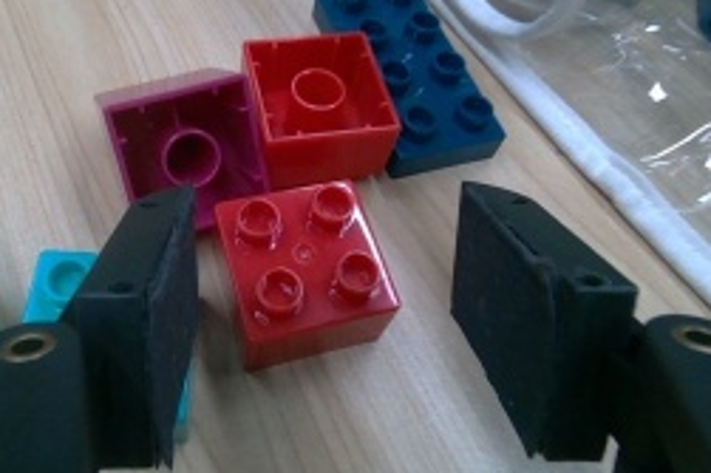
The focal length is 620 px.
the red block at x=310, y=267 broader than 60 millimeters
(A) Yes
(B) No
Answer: (B)
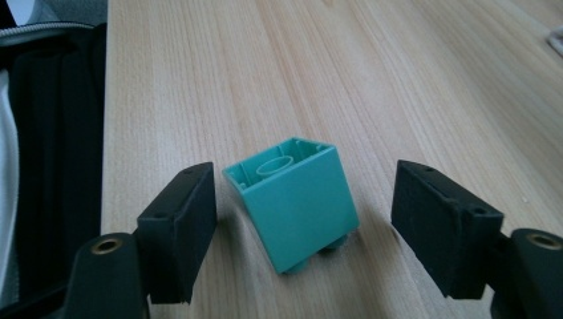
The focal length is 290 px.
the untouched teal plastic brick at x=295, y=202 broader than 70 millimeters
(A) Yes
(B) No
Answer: (B)
